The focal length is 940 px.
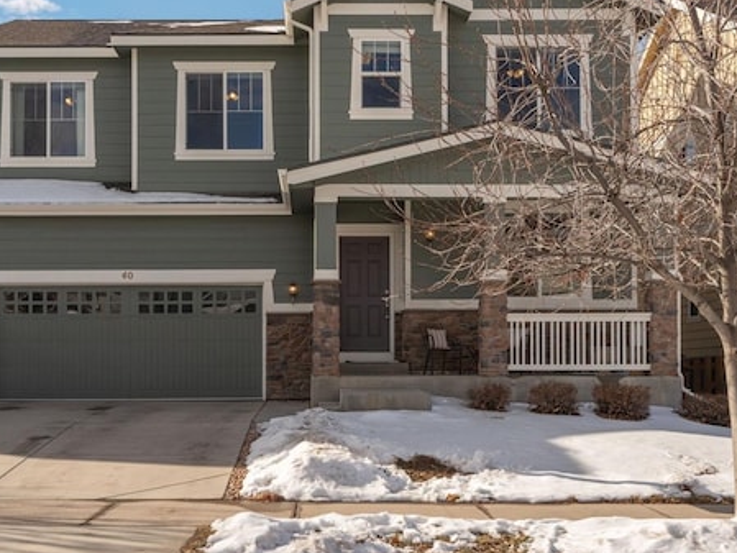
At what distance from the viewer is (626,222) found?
8.94 meters

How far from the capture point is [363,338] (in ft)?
57.9

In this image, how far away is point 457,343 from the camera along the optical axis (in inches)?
674

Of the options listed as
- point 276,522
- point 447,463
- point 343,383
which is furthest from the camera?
point 343,383

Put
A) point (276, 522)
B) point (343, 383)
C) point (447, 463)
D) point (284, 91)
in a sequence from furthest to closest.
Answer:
1. point (284, 91)
2. point (343, 383)
3. point (447, 463)
4. point (276, 522)

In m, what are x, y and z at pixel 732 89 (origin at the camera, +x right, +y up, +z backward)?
(3.06, 1.58, -8.08)

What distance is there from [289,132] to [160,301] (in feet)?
13.3

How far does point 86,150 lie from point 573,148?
12.5 metres

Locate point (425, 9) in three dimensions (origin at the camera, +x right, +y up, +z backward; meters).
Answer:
(1.03, 4.81, -16.91)

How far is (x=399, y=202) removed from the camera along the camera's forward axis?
1684 centimetres

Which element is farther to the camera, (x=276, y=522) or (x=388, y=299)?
(x=388, y=299)

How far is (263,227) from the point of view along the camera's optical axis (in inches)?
691

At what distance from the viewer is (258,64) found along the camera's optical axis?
17.9 metres

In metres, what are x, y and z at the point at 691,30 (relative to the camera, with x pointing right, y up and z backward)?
(3.02, 2.31, -8.95)

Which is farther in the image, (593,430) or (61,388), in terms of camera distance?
(61,388)

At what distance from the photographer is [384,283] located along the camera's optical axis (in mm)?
17711

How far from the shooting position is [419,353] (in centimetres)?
1717

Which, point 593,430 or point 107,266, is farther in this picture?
point 107,266

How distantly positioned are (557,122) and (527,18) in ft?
3.38

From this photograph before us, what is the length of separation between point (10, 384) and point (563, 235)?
11655 millimetres

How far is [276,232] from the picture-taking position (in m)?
17.6

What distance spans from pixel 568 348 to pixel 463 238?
255cm

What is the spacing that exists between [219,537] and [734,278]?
5.05m
